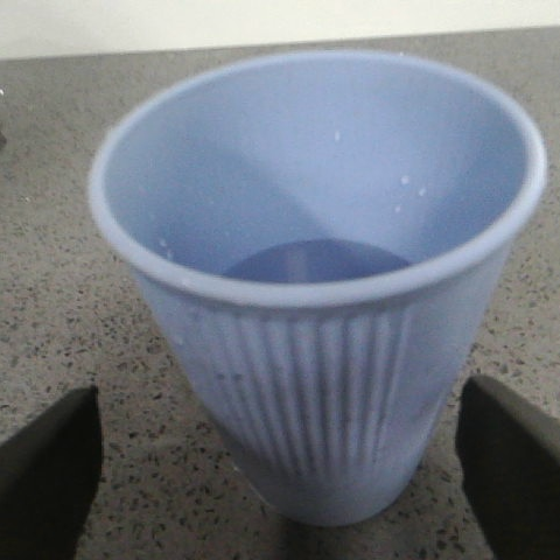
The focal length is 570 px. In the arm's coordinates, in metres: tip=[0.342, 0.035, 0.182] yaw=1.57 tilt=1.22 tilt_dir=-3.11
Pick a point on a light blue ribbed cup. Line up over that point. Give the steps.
Light blue ribbed cup: at (404, 156)
Going straight down, the gripper lands at: (292, 455)
Offset right in the picture ≈ 0.033 m
Offset up in the picture ≈ 0.052 m
Picture right, in the arm's axes = (cos(yaw), sin(yaw)) = (cos(1.57), sin(1.57)) = (0.001, 1.000)
Picture up, in the arm's axes = (-sin(yaw), cos(yaw)) = (-1.000, 0.001)
Move = offset right · picture right + offset up · picture up = 0.033 · (0.001, 1.000) + 0.052 · (-1.000, 0.001) = (-0.052, 0.033) m
Target = tip + move = (0.342, 0.035) + (-0.052, 0.033) = (0.290, 0.068) m
Length of the move = √((-0.052)² + 0.033²) = 0.062 m
Lined up to begin with (within 0.02 m)? 0.062 ≥ 0.02, so no
